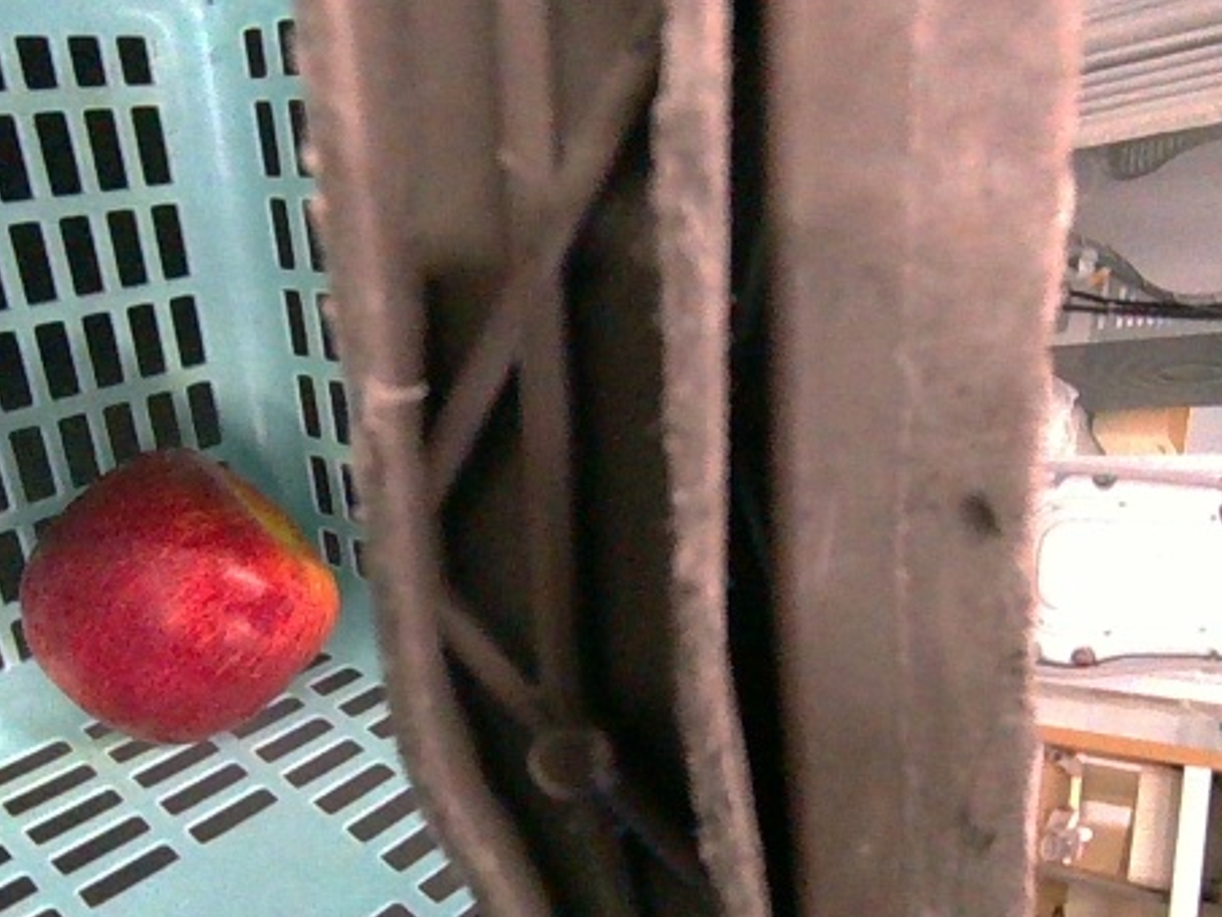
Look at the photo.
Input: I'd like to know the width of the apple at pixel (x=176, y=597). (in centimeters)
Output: 6.8
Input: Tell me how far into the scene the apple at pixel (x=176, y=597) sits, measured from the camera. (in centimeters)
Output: 26.0
